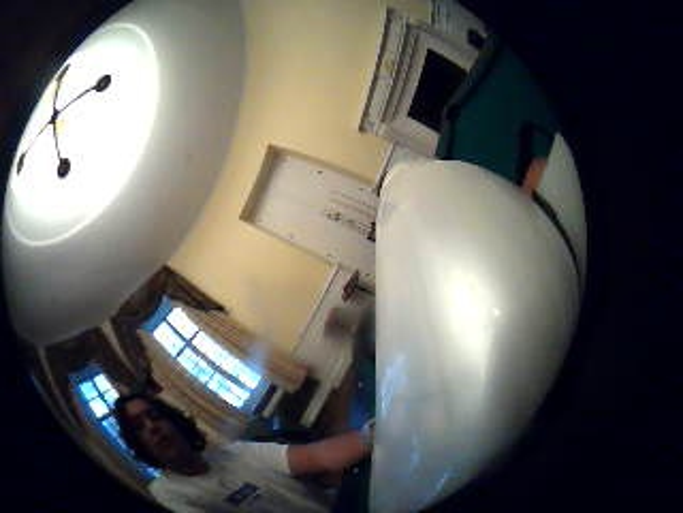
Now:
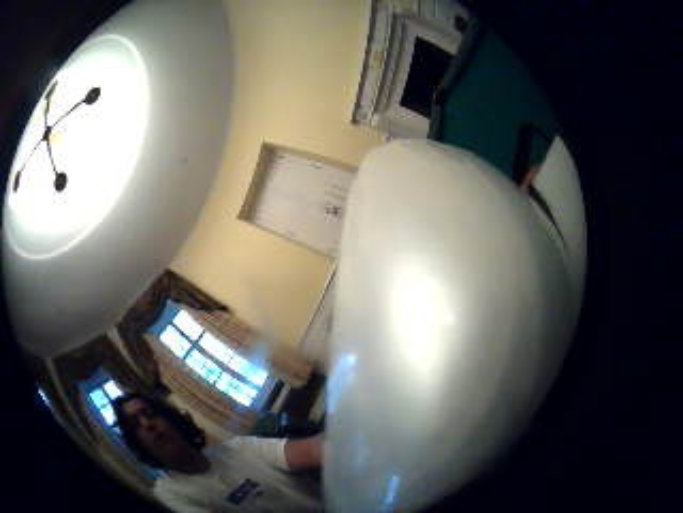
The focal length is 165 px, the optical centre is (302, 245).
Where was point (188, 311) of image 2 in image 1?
[184, 308]
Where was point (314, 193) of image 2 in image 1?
[317, 198]
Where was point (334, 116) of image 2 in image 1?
[340, 123]
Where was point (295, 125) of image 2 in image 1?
[302, 129]
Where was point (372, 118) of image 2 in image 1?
[379, 127]
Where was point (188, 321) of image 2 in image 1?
[183, 319]
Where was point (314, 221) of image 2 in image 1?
[315, 225]
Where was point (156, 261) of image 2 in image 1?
[155, 257]
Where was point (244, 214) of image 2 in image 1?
[245, 215]
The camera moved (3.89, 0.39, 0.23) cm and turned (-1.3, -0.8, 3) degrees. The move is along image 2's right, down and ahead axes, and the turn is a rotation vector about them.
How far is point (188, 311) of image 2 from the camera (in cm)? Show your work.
In image 1: (184, 308)
Lens distortion: too large to triangulate
Depth by eye ≈ 219.7 cm
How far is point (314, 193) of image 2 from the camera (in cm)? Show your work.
In image 1: (317, 198)
Lens distortion: small
Corrected for the turn = (317, 198) rotated by (1.3, 0.8, -3) degrees = (317, 193)
Shift in x = 317 - 314 = 3 px, too small to triangulate
Depth by eye ≈ 279.0 cm
